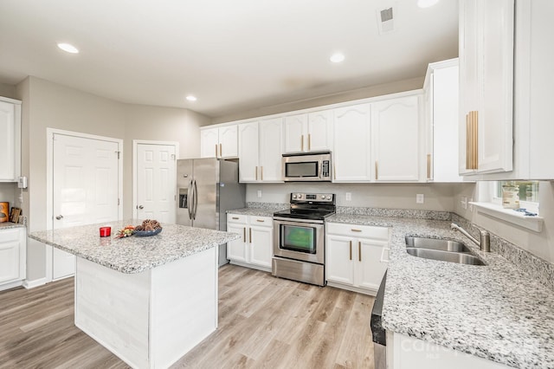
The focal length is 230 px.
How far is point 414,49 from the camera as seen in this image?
237 cm

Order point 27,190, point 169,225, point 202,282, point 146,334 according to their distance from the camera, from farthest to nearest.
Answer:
point 27,190 > point 169,225 > point 202,282 > point 146,334

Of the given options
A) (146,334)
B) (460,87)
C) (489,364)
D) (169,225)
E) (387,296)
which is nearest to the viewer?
(489,364)

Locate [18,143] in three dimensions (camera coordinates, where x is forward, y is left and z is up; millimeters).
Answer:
(3125, 3459, 550)

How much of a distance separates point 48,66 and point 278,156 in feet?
9.78

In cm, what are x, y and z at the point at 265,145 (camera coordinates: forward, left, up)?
(370, 19, 62)

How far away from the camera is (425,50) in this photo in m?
2.38

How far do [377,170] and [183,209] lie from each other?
9.91 feet

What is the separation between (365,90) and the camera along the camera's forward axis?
3.33 meters

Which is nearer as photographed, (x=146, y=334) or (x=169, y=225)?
(x=146, y=334)

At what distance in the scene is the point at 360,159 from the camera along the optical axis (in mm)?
3016

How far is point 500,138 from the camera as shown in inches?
30.6

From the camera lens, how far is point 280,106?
405cm

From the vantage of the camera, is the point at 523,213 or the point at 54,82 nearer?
the point at 523,213

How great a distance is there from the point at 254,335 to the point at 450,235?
192 centimetres

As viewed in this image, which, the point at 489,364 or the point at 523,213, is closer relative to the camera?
the point at 489,364

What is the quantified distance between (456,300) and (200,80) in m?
3.36

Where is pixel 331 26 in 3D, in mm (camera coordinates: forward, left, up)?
(2033, -471, 1376)

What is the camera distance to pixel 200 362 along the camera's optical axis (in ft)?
5.71

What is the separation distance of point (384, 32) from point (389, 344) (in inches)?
93.9

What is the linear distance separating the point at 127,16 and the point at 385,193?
3.36m

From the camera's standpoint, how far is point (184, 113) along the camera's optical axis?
426 cm

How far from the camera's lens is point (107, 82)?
3.17m
